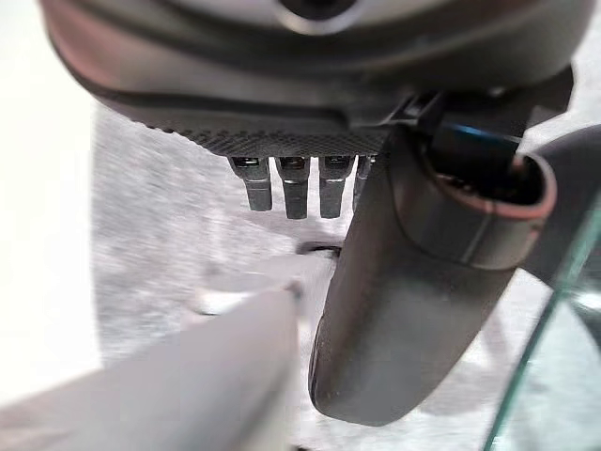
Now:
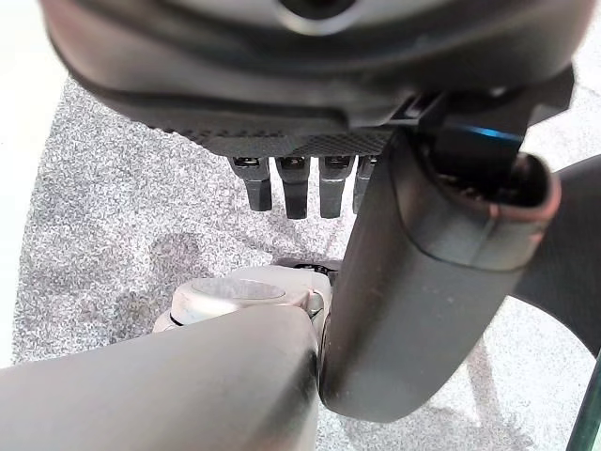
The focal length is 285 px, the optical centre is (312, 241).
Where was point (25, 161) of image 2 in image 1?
[74, 186]
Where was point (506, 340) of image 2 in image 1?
[521, 301]
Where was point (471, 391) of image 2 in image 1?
[487, 349]
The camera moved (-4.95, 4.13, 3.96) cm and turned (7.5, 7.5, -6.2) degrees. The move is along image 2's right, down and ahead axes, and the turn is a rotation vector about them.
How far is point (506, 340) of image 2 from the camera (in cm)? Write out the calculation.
Same point in image 1: (521, 301)
Lens distortion: small
Corrected for the turn = (521, 301) rotated by (-7.5, -7.5, 6.2) degrees = (466, 354)
Shift in x = 466 - 506 = -40 px
Pixels from centre = 466 - 312 = 154 px
Depth = (focal length * move right - pixels from centre * move ahead) / shift = (285 * (-4.95) - 154 * 3.96) / (-40) = (-1410.75 - 609.84) / (-40) = -2020.59 / (-40) = 50.5 cm
